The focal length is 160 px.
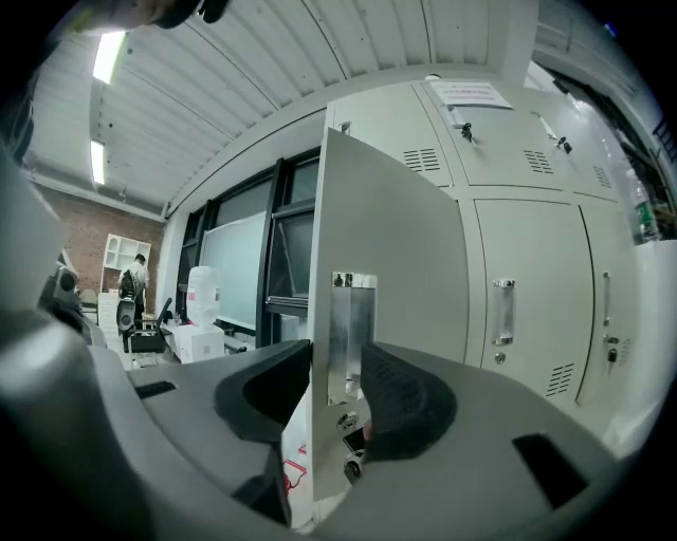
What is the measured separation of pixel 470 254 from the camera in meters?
0.218

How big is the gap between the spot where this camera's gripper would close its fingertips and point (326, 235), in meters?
0.075

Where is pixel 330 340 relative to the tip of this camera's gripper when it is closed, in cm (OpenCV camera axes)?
(0.4, 0.1, 0.0)

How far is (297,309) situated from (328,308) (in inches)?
44.29

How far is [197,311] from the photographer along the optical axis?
948 mm

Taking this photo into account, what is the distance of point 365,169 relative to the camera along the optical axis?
0.435 ft

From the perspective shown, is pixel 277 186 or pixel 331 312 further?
pixel 277 186

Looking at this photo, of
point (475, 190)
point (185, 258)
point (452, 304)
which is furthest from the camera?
point (185, 258)

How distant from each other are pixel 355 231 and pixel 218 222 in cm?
295.1

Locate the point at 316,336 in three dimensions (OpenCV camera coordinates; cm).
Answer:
(-1.2, 4.9, 10.4)

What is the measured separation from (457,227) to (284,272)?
140.6 cm

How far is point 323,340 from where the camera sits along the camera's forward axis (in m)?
0.105

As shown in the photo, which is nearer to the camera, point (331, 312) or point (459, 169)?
point (331, 312)

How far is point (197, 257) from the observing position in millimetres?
2136

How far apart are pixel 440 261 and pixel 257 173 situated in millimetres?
2301

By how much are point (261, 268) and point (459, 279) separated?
141.3 cm

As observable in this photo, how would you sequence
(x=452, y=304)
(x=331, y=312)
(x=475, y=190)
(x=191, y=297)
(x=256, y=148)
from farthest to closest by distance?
(x=256, y=148)
(x=191, y=297)
(x=475, y=190)
(x=452, y=304)
(x=331, y=312)

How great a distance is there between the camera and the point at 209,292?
105.4cm

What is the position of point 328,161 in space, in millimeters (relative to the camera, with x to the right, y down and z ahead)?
(-5, -88, 121)

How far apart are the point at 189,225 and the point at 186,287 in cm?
135.9

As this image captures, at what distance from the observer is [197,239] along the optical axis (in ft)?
7.456

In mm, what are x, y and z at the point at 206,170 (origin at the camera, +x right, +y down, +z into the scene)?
(-1905, -1406, 1787)

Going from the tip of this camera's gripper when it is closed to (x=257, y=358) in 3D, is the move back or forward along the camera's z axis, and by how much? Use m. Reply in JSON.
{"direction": "back", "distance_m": 0.040}

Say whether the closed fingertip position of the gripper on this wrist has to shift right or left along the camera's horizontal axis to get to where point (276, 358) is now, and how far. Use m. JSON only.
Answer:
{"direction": "left", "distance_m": 0.022}

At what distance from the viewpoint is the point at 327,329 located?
10.7cm

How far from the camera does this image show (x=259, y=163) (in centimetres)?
163.8

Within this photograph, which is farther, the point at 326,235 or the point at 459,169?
the point at 459,169
